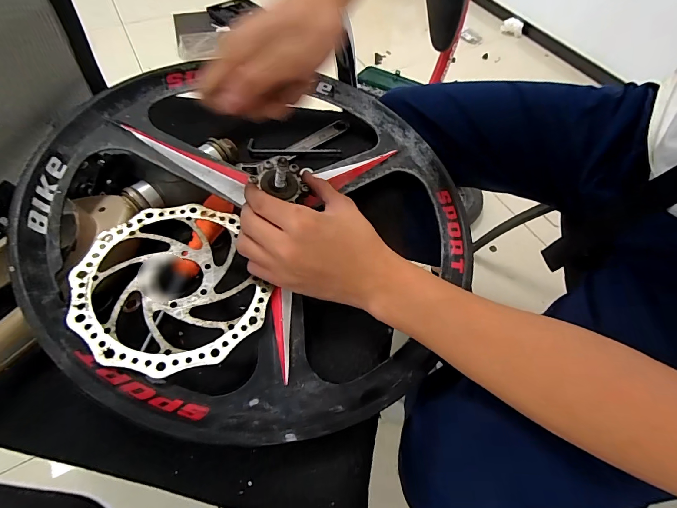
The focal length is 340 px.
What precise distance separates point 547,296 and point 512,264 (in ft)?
0.369

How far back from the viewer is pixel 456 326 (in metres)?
0.248

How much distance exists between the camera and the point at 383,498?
0.643 meters

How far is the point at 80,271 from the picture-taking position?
0.271 m

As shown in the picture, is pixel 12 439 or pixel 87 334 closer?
pixel 87 334

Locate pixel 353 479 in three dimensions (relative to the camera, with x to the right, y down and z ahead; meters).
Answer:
(0.012, 0.174, 0.264)

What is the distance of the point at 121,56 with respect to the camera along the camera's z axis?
1.517m

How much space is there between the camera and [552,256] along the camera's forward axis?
0.447 metres

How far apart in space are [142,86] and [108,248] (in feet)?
0.634

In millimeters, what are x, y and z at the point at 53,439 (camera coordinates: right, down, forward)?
(-224, 146, 270)

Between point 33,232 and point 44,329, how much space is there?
3.43 inches

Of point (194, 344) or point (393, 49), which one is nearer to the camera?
point (194, 344)

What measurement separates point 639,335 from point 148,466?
0.406 metres

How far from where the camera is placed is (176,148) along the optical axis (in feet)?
1.131

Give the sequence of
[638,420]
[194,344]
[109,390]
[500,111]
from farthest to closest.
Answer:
1. [500,111]
2. [194,344]
3. [109,390]
4. [638,420]

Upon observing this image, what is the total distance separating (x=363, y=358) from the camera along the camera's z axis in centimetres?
30.4

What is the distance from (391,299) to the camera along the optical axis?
265 mm

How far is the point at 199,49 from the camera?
1.246 metres

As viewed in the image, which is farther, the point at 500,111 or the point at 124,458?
the point at 500,111

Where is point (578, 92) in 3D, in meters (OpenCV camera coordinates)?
(0.302, -0.203, 0.432)

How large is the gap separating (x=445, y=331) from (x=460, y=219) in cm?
17.0

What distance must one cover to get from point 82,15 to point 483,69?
161.7cm

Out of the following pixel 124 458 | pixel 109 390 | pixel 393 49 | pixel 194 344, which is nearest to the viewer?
pixel 109 390
